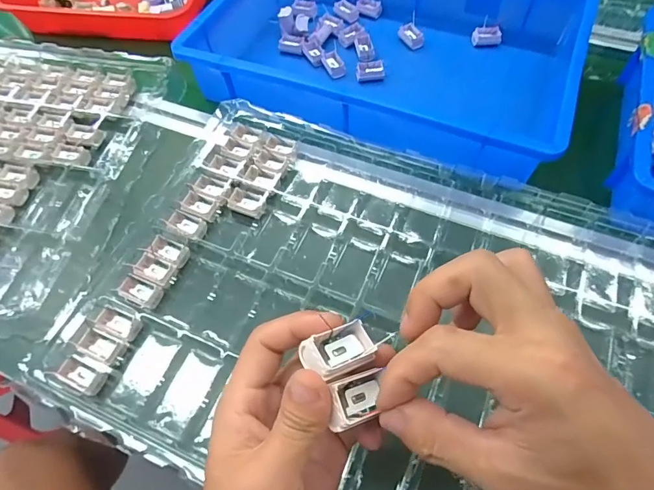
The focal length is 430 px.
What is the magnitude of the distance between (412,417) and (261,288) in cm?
23.7

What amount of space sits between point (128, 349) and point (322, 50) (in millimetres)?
436

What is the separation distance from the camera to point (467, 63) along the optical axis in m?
0.582

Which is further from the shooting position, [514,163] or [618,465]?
[514,163]

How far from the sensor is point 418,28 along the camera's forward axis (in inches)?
23.78

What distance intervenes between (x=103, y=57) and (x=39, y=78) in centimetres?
8.2

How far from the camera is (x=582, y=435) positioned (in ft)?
0.507

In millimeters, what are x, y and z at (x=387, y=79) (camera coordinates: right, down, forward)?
(78, -216, 558)

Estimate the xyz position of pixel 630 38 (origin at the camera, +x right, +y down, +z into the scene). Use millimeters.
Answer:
(400, -273, 565)

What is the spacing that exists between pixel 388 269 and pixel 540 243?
15.1cm

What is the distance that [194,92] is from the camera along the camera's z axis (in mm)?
560

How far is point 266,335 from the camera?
22.1 centimetres

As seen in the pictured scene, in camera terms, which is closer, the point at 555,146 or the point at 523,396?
the point at 523,396

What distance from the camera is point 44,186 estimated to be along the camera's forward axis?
46.1cm

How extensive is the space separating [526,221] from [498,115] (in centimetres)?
17.4

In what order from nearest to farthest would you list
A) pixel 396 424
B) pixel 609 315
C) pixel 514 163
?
pixel 396 424
pixel 609 315
pixel 514 163

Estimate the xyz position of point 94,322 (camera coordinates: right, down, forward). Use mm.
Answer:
(-202, 67, 372)

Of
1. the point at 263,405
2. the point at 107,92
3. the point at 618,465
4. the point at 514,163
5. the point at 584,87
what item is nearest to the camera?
the point at 618,465

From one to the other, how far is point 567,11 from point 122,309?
24.58 inches

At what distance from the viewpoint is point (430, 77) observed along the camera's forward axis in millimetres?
572

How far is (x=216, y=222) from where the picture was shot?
0.437 m

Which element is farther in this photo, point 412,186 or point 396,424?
point 412,186

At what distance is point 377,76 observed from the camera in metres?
0.552
